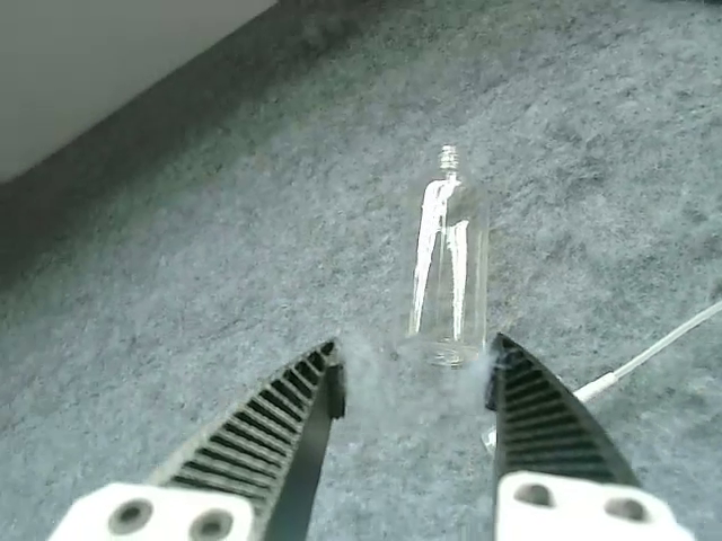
Q: Could you tell me how far apart the surface at (260, 149) and the surface at (239, 338) really are? Give it in meters. Use a full sentence.
A: Measured point to point, the surface at (260, 149) and the surface at (239, 338) are 0.137 m apart.
Q: How far is the surface at (260, 149) from me, looking through this camera? Give it in meters. Use a full sentence.
A: The depth of the surface at (260, 149) is 0.357 m.
Q: What is the depth value of the surface at (125, 362)? Give it in meters. Use a full sentence.
A: From the look of it, the surface at (125, 362) is 0.338 m from the camera.
Q: What's the distance from my viewpoint to the surface at (225, 475)? Give it in meters. Use a full sentence.
A: From the viewpoint of this photo, the surface at (225, 475) is 0.085 m away.
Q: Distance of the surface at (173, 401) from the lens? Give it in meters. Use a full sentence.
A: In camera coordinates, the surface at (173, 401) has a depth of 0.307 m.
Q: Could you estimate how far the surface at (239, 338) is from the camera? Give it in meters. Use a full sentence.
A: The camera sees the surface at (239, 338) at a depth of 0.302 m.
